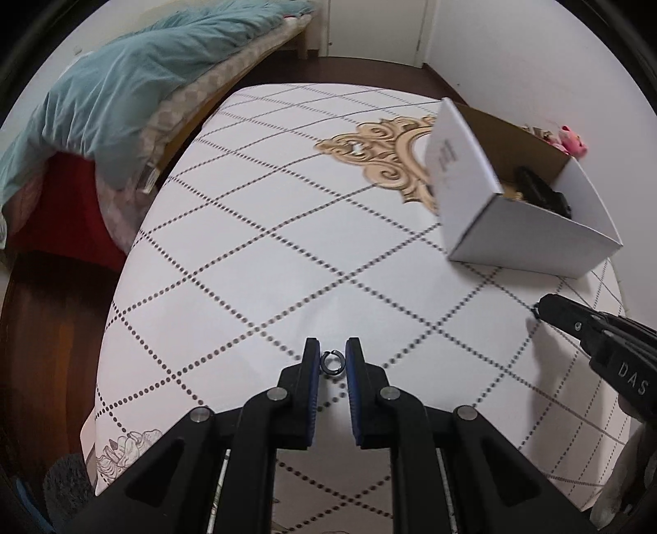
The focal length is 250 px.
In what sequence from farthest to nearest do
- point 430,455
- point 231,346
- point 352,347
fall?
1. point 231,346
2. point 352,347
3. point 430,455

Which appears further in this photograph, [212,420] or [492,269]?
[492,269]

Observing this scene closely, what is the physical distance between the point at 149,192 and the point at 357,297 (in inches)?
13.03

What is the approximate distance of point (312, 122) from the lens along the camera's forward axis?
0.24 metres

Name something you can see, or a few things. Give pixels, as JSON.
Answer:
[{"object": "small black ring", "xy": [331, 362]}]

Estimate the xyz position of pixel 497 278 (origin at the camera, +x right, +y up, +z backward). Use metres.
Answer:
(0.127, 0.001, -0.162)

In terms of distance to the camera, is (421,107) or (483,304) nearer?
(483,304)

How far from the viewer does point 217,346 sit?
0.13m

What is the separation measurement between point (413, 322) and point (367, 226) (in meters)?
0.07

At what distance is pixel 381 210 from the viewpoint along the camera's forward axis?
0.601 feet

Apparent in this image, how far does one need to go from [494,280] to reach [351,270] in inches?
4.36

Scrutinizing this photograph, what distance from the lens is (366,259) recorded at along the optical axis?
163 millimetres

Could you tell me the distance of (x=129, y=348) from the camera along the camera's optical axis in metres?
0.13

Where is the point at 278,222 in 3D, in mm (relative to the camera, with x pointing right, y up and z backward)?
(-37, 41, -174)

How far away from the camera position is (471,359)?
0.446ft

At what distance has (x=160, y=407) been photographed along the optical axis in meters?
0.11

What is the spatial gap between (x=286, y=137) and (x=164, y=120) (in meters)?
0.27

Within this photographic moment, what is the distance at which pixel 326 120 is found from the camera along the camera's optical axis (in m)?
0.24
